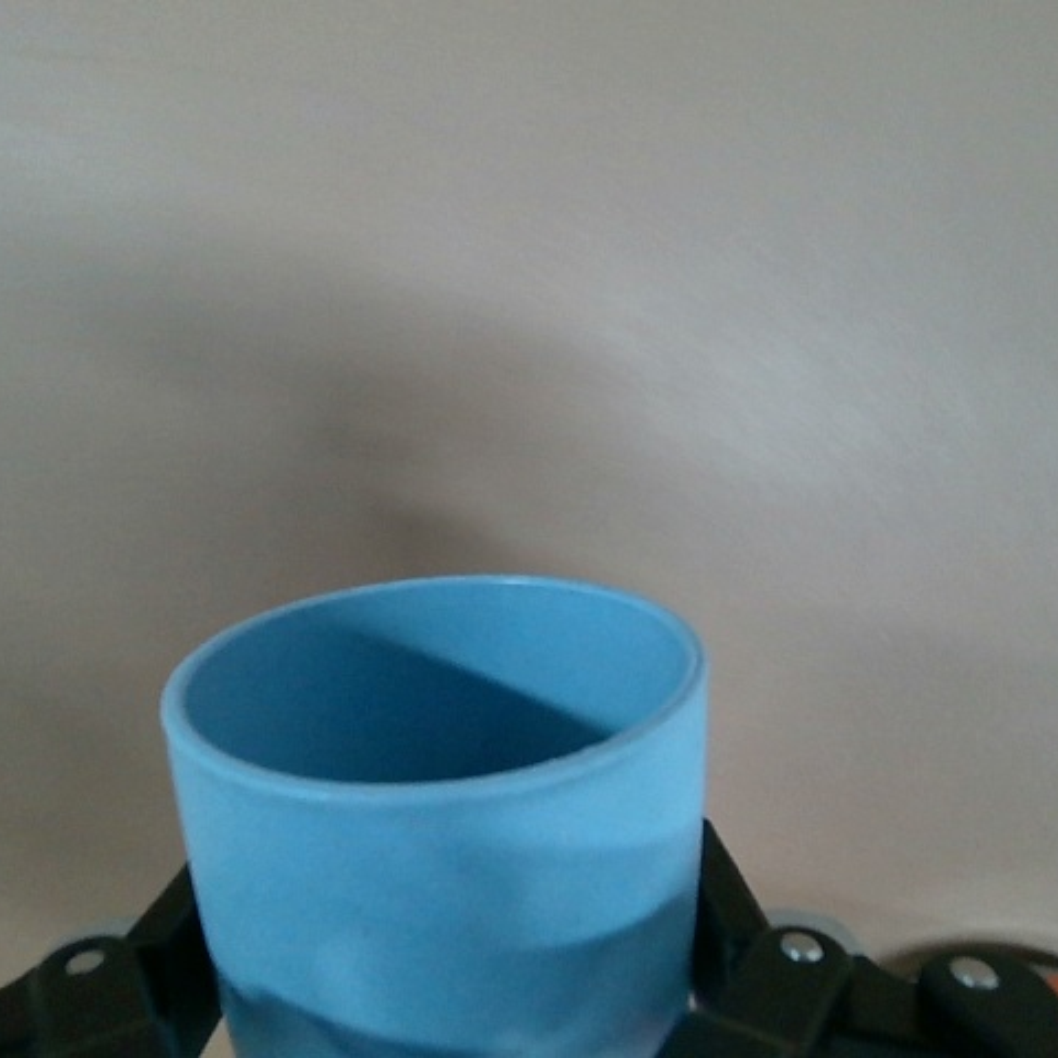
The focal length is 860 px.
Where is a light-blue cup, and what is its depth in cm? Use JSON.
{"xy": [501, 887], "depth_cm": 10.0}
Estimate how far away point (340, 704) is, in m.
0.16
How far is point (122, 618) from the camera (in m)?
0.32
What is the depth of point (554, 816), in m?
0.10
